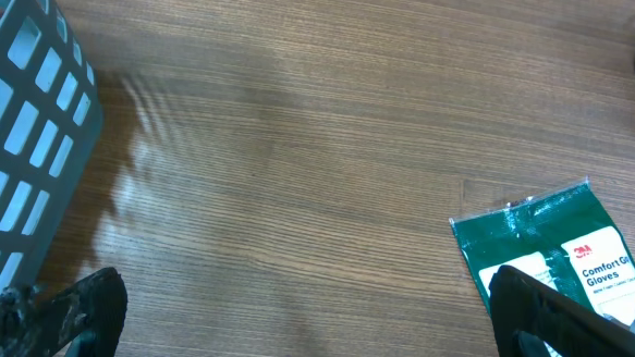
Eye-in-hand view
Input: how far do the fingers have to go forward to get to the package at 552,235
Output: 0.156 m
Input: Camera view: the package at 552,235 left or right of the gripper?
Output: Right
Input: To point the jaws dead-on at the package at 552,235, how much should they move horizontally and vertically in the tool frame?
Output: Right: 0.195 m / down: 0.104 m
